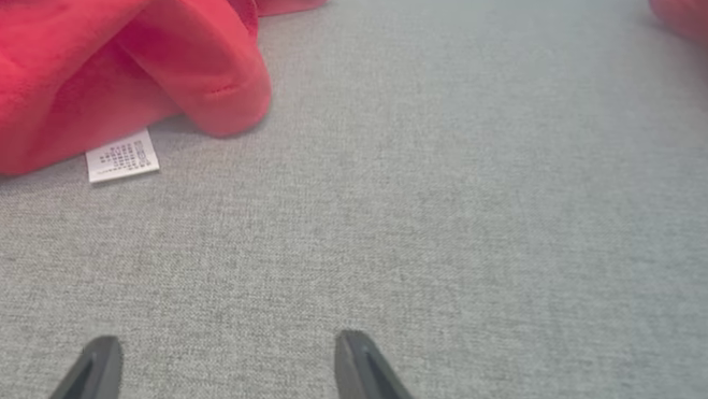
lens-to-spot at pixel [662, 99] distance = 260 millimetres
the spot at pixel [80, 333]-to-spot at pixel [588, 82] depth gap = 130 millimetres
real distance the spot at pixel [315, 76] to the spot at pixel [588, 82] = 115 millimetres
